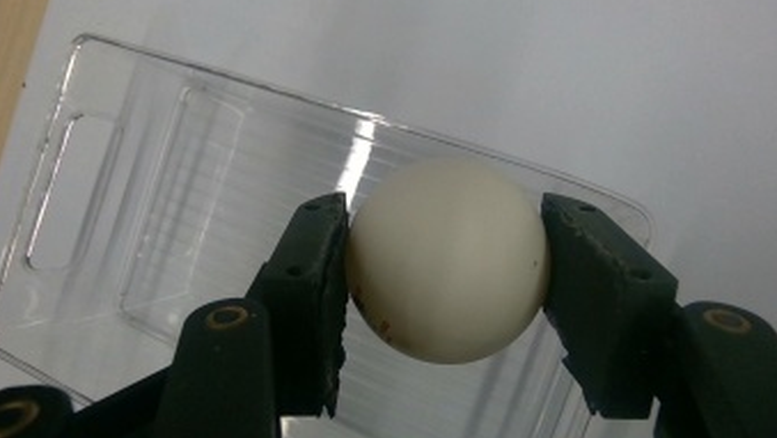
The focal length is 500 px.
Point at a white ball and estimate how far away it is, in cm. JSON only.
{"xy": [445, 246], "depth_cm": 7.7}
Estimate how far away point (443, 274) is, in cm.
7.6
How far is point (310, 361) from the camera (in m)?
0.07
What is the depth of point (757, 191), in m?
0.23
